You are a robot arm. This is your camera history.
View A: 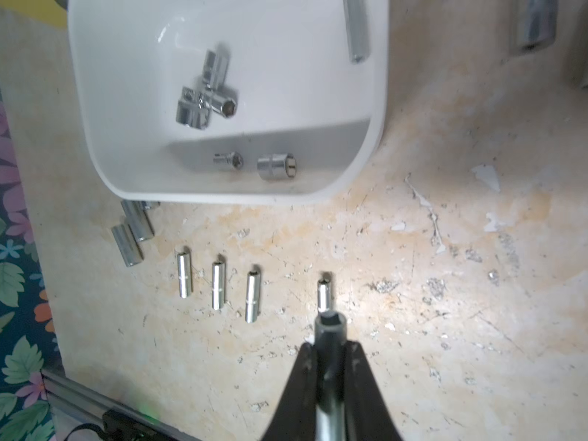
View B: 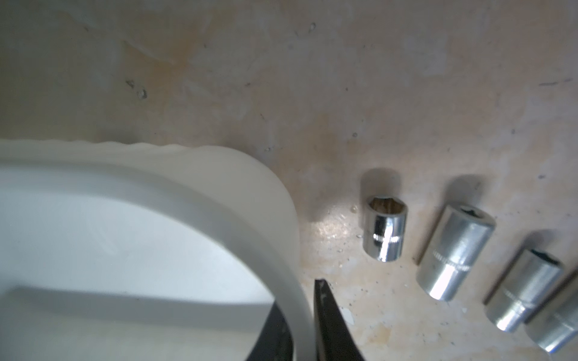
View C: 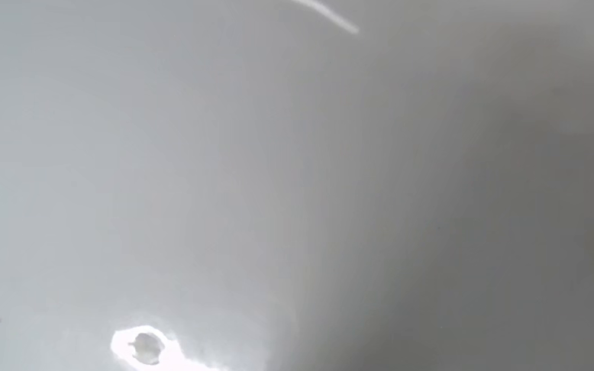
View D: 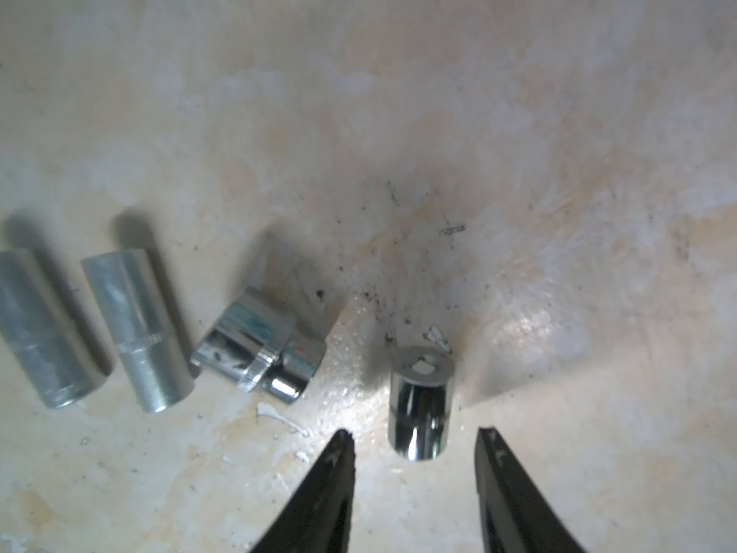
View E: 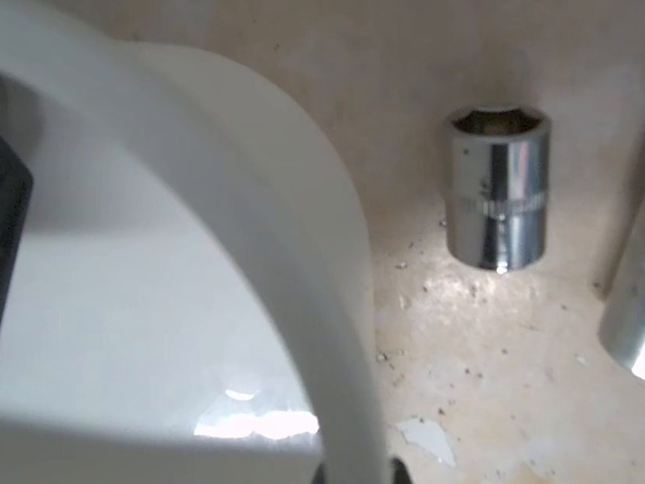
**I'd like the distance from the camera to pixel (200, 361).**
139 mm

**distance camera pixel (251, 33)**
104 mm

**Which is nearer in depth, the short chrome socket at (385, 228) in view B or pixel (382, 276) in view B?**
the short chrome socket at (385, 228) in view B

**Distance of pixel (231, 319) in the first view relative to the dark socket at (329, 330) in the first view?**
221 mm

